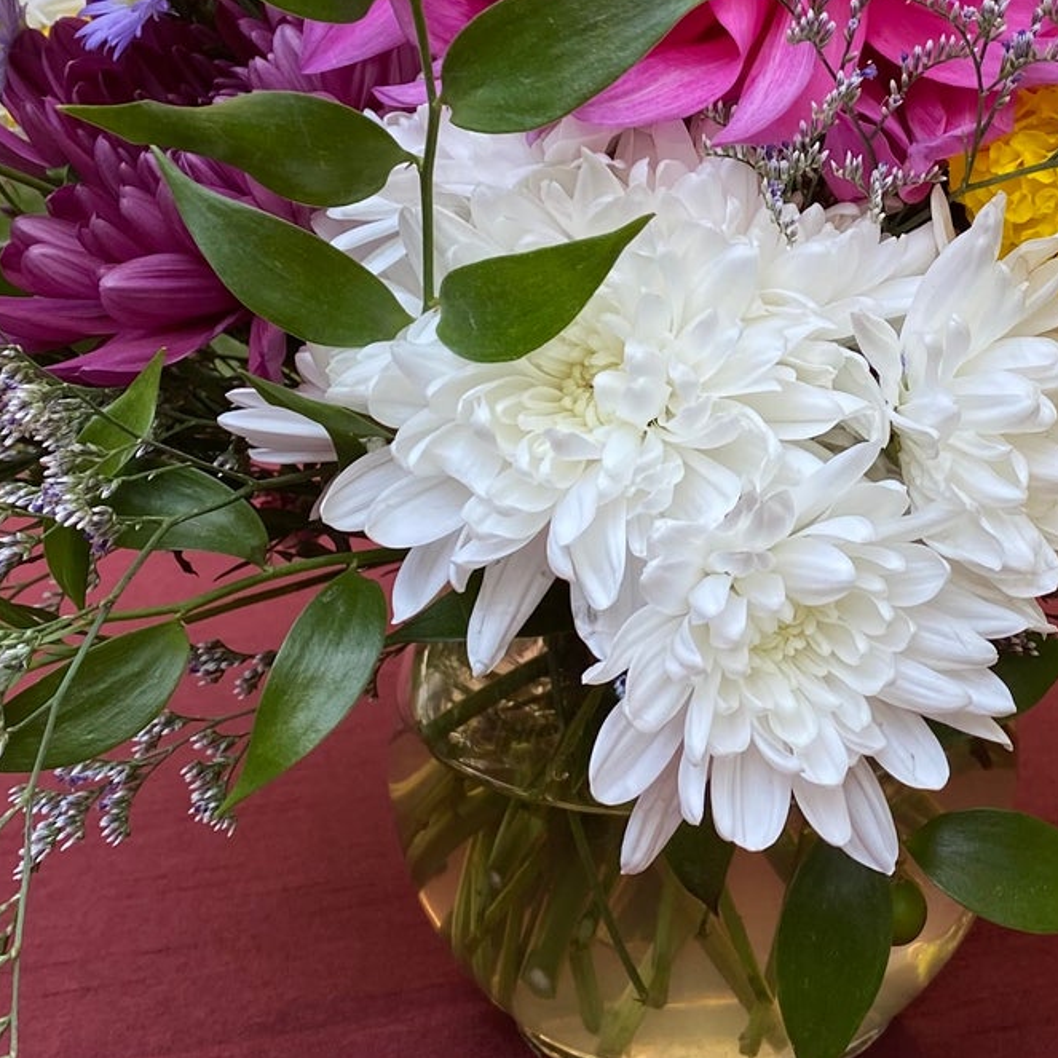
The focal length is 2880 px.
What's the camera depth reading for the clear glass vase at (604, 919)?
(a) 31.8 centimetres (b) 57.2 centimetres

(b) 57.2 centimetres

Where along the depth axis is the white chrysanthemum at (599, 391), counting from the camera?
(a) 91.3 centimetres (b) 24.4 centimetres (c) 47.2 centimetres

(c) 47.2 centimetres

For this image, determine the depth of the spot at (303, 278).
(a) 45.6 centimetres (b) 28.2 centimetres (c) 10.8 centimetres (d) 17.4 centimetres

(a) 45.6 centimetres

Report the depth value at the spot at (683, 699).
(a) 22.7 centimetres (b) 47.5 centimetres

(b) 47.5 centimetres

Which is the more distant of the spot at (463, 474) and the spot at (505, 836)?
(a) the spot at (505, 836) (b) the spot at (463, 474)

(a) the spot at (505, 836)

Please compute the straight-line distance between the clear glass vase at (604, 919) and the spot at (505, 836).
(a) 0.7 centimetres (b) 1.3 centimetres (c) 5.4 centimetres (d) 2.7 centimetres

(d) 2.7 centimetres

